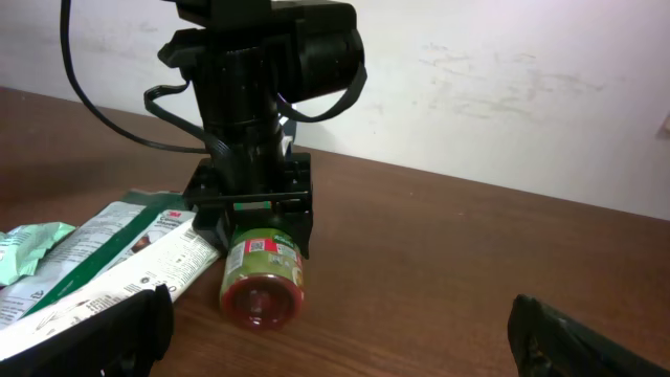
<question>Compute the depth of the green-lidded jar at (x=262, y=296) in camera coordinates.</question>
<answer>0.240 m.</answer>
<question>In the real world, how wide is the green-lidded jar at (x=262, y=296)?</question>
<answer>0.055 m.</answer>
